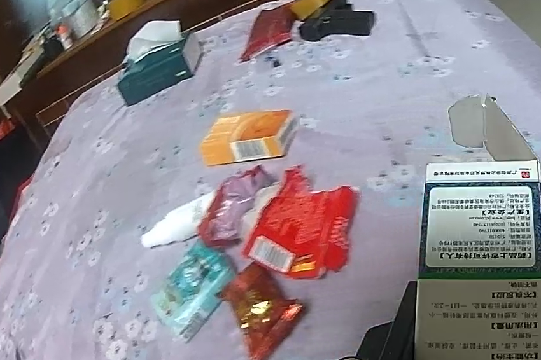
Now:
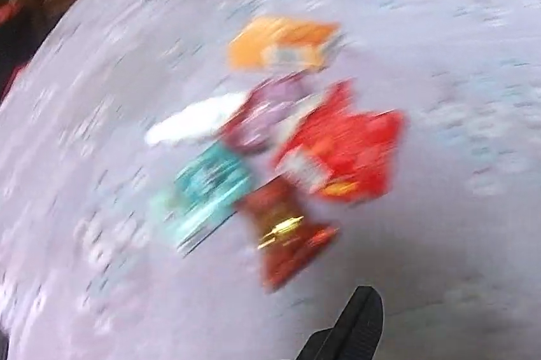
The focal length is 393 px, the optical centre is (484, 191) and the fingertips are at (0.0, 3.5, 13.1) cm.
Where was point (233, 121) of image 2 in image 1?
[207, 218]
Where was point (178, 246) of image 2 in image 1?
[180, 335]
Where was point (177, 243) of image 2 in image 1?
[179, 332]
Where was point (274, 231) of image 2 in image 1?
[251, 313]
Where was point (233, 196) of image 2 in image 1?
[219, 285]
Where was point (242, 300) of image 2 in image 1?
out of view
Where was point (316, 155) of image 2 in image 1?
[279, 240]
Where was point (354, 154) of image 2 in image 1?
[313, 233]
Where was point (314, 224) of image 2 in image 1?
[284, 302]
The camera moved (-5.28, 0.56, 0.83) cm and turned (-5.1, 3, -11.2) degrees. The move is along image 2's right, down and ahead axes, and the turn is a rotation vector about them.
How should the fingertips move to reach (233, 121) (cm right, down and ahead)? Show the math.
Match in image 1: (207, 218)
Lens distortion: too large to triangulate
Depth ≈ 22.3 cm
Right of the camera ≈ -17.0 cm
Down from the camera ≈ -4.8 cm
Offset = (right, down, depth) - fingertips = (-17.0, -4.8, 22.3) - (0.0, 3.5, 13.1) = (-17.0, -8.3, 9.2) cm
Between the fingers? no
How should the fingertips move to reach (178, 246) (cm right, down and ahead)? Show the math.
Match in image 1: (180, 335)
Lens distortion: too large to triangulate
Depth ≈ 20.9 cm
Right of the camera ≈ -21.3 cm
Down from the camera ≈ 3.8 cm
Offset = (right, down, depth) - fingertips = (-21.3, 3.8, 20.9) - (0.0, 3.5, 13.1) = (-21.3, 0.3, 7.8) cm
Between the fingers? no
